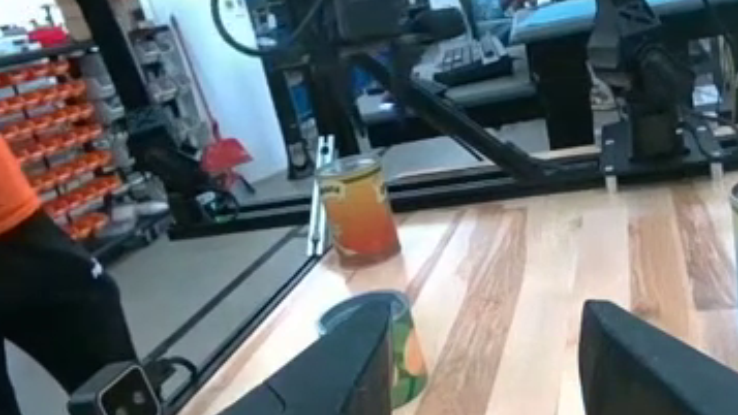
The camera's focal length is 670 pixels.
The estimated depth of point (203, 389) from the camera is 529 mm.
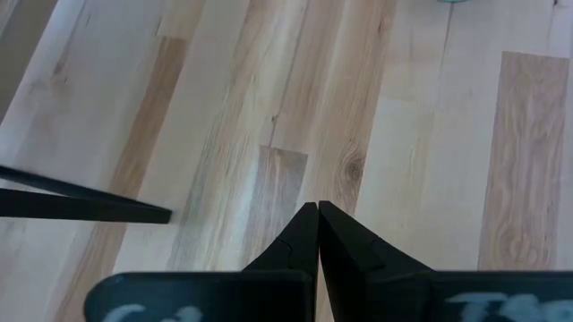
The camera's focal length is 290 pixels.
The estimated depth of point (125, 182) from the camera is 246 mm.
